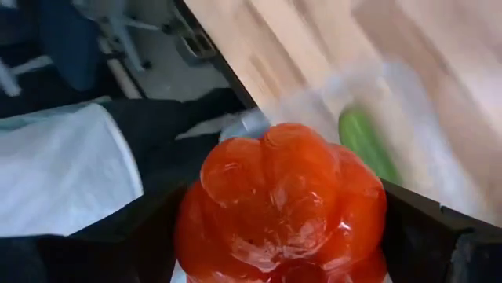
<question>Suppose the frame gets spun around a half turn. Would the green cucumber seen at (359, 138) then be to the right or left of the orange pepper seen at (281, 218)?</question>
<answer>Left.</answer>
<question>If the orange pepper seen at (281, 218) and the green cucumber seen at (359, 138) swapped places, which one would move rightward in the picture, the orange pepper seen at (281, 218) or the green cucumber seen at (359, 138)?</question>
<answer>The orange pepper.</answer>
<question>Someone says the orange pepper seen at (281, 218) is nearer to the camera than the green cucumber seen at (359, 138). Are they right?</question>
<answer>Yes.</answer>
